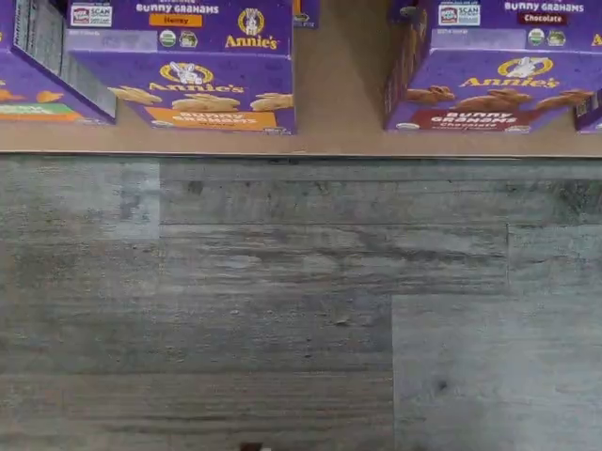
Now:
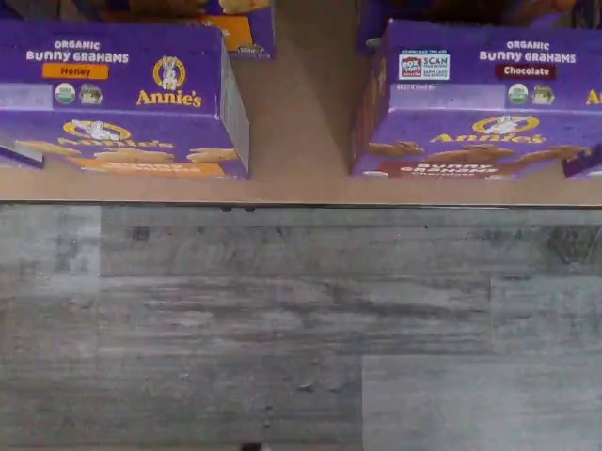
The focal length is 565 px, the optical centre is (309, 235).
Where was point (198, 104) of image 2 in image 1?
[274, 47]
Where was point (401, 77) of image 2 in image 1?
[440, 23]
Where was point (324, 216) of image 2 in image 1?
[358, 171]
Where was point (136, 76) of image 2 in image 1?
[225, 24]
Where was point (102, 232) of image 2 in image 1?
[161, 185]
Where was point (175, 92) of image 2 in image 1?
[256, 37]
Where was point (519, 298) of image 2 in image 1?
[534, 244]
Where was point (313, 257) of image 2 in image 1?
[348, 208]
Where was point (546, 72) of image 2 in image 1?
[559, 19]
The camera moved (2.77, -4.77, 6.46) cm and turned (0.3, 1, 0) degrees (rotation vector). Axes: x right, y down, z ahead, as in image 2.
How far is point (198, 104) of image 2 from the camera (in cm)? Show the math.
Same point in image 1: (274, 47)
Lens distortion: small
Without the rotation = (274, 47) rotated by (-0.3, -1, 0) degrees = (264, 50)
Shift in x = 264 - 198 = 66 px
Pixels from centre = 264 - 309 = -45 px
Depth = (focal length * move right - pixels from centre * move ahead) / shift = (565 * 2.77 - (-45) * 6.46) / 66 = (1565.05 - (-290.7)) / 66 = 1855.75 / 66 = 28.1 cm
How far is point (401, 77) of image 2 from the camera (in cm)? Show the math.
Same point in image 1: (440, 23)
Lens distortion: small
Without the rotation = (440, 23) rotated by (-0.3, -1, 0) degrees = (429, 27)
Shift in y = 27 - 77 = -50 px
Pixels from centre = 27 - 235 = -208 px
Depth = (focal length * move down - pixels from centre * move ahead) / shift = (565 * (-4.77) - (-208) * 6.46) / (-50) = (-2695.05 - (-1343.68)) / (-50) = -1351.37 / (-50) = 27.0 cm
